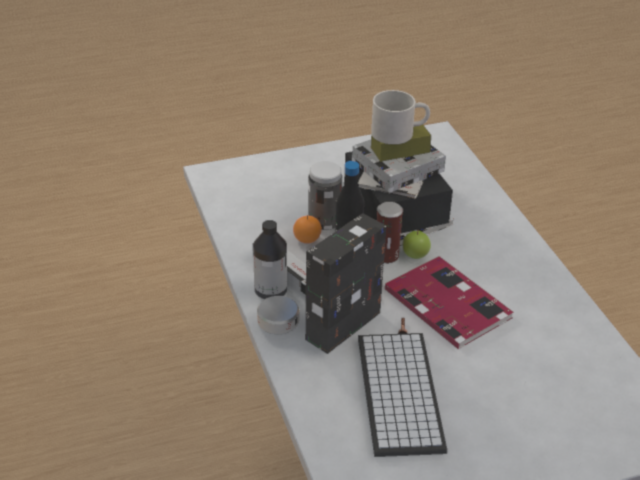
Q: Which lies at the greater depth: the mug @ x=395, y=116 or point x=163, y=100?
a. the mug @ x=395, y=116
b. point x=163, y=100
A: b
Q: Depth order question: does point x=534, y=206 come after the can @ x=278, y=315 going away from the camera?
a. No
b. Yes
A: b
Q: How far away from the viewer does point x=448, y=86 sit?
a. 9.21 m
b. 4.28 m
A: b
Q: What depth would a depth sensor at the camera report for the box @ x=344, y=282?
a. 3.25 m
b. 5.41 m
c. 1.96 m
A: c
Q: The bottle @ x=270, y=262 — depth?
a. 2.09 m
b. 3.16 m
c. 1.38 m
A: a
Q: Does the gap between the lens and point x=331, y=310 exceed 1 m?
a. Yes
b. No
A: a
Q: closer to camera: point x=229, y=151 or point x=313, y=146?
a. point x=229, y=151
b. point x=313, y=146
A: b
